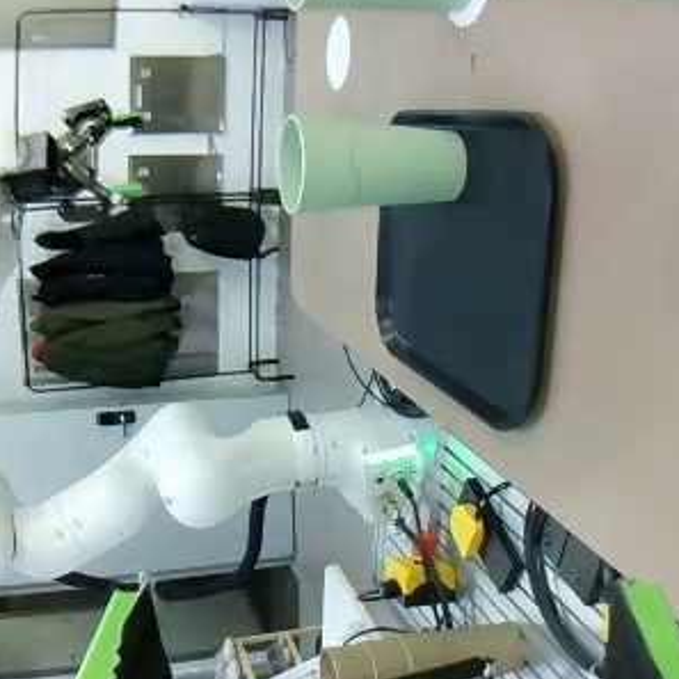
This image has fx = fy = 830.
Q1. If you measured the cup seen at (x=373, y=165) with a tape, what would you get along its longest side?
A1. 6.6 inches

Q2. Tell me how far into the scene the tray seen at (x=469, y=273) sits, measured from the camera.
A2. 29.3 inches

Q3. Does the cup seen at (x=373, y=165) stretch wider than 1 inch? Reply YES or NO.
A3. YES

Q4. How far into the scene is the cup seen at (x=373, y=165), counting from the camera?
A4. 27.1 inches

